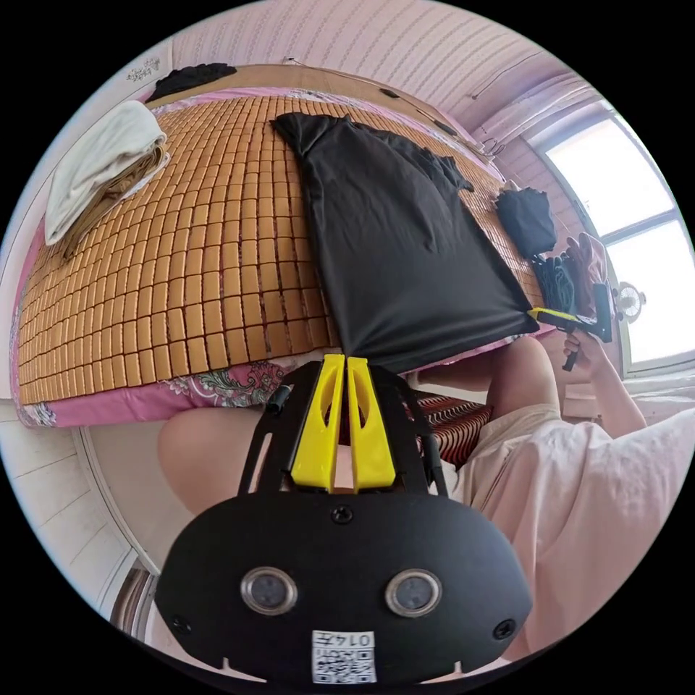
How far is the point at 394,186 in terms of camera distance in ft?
1.275

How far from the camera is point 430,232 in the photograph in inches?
15.67

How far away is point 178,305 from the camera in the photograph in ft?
0.708

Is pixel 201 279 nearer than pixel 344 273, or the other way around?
pixel 201 279

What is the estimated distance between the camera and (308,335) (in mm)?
278

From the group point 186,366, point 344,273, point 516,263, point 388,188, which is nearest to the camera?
point 186,366

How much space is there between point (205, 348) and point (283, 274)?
5.89 inches

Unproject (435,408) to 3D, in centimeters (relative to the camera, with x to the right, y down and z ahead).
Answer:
(20.1, 12.6, 45.0)

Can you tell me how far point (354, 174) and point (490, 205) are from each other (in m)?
0.724

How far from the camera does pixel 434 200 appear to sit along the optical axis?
0.436 metres

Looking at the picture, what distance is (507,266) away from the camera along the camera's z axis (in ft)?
1.598

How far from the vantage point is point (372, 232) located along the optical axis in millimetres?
337

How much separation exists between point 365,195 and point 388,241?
0.123 metres

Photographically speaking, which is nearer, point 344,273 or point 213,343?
point 213,343

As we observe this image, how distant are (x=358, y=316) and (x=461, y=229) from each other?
44.2 centimetres

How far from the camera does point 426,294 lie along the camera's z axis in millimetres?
363

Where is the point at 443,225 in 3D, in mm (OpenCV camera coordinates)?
(236, -329, 426)

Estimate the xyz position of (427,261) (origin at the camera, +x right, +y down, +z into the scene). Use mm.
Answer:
(158, -192, 377)

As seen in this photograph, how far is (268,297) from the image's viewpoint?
26.3 cm

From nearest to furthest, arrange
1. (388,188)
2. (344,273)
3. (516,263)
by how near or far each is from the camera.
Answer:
(344,273), (388,188), (516,263)

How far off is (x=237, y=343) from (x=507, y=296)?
68.3cm

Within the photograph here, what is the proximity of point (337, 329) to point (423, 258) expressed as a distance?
246 mm

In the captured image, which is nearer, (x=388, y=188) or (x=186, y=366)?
(x=186, y=366)
